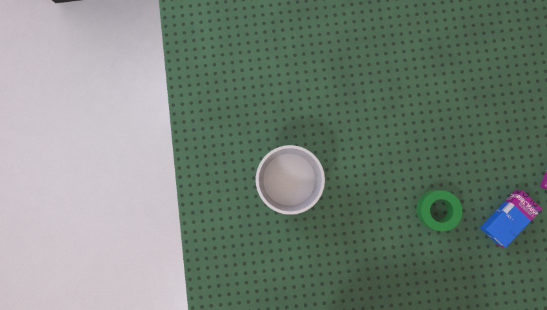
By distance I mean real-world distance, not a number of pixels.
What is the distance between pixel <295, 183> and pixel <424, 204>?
7.1 in
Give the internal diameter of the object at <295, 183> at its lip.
3.2 in
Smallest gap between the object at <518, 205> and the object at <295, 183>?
9.2 in
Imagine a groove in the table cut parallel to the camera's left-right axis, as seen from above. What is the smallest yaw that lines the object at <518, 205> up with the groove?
46°
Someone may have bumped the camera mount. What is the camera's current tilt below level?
86°
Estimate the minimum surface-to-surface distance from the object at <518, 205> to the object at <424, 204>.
1.5 in
